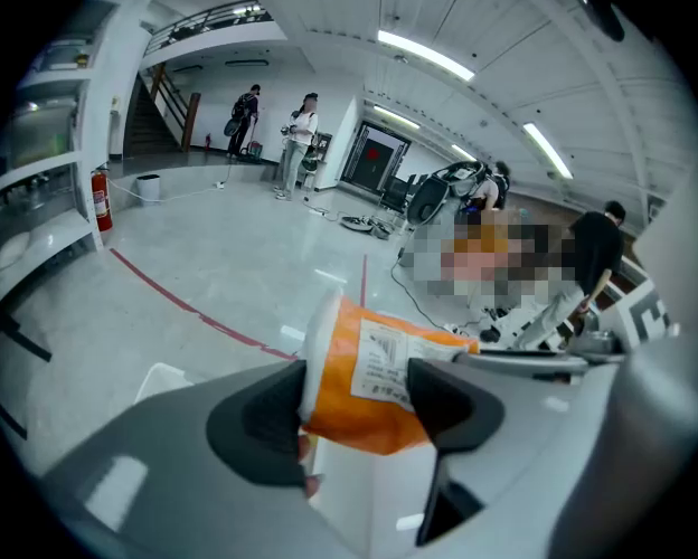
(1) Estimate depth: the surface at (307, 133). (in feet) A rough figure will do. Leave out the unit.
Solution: 6
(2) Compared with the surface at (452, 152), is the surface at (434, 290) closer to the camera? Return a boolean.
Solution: True
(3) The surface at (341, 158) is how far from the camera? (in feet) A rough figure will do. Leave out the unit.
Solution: 14
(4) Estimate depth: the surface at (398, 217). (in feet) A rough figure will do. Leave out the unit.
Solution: 12
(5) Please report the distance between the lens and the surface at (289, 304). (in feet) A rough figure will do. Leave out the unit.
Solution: 3
